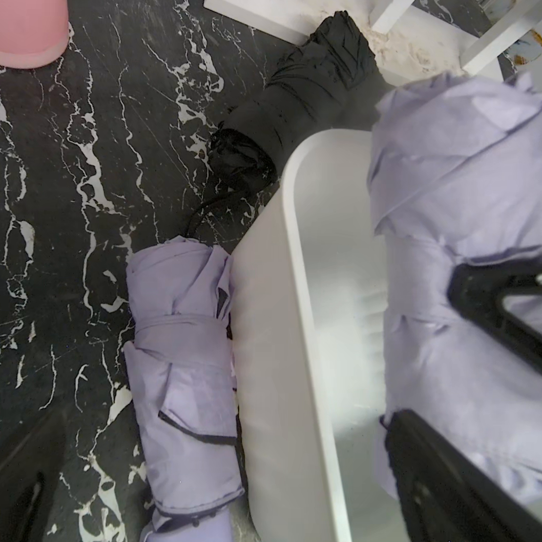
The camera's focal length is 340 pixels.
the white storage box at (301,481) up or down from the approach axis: down
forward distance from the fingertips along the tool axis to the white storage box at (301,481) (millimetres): 25
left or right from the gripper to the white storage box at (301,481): right
